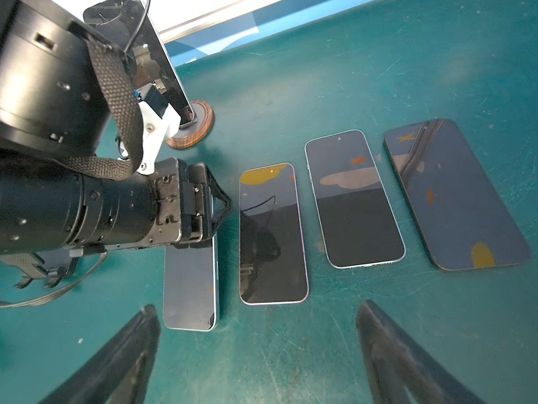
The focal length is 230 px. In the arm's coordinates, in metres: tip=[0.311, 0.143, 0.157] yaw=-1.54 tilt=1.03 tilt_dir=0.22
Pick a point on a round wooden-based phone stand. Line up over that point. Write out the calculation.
Round wooden-based phone stand: at (195, 134)
Spot straight below the gripper: (294, 322)
Error right in the picture ≈ -0.130 m
Error up in the picture ≈ 0.240 m
Picture right, in the arm's axes = (cos(yaw), sin(yaw)) = (cos(-1.54), sin(-1.54)) = (0.031, -1.000)
Picture up, in the arm's axes = (-sin(yaw), cos(yaw)) = (1.000, 0.031)
Move = error right · picture right + error up · picture up = -0.130 · (0.031, -1.000) + 0.240 · (1.000, 0.031) = (0.236, 0.137) m
Target = tip + move = (0.311, 0.143) + (0.236, 0.137) = (0.547, 0.280) m
Distance to move = √(0.236² + 0.137²) = 0.273 m
Lined up before the move (within 0.02 m)? 0.273 ≥ 0.02, so no
